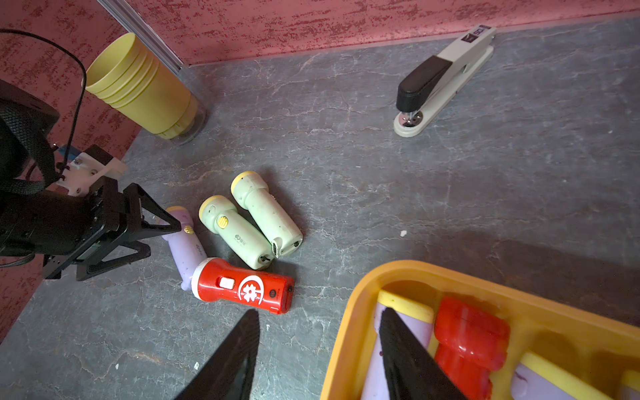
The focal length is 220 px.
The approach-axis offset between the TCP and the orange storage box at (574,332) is 33 millimetres.
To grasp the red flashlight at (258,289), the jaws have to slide left.
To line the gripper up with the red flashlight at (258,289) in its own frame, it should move 63 millimetres to the left and 106 millimetres down.
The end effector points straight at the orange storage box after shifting 168 millimetres to the right and 52 millimetres down.
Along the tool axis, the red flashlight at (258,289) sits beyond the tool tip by 113 millimetres.
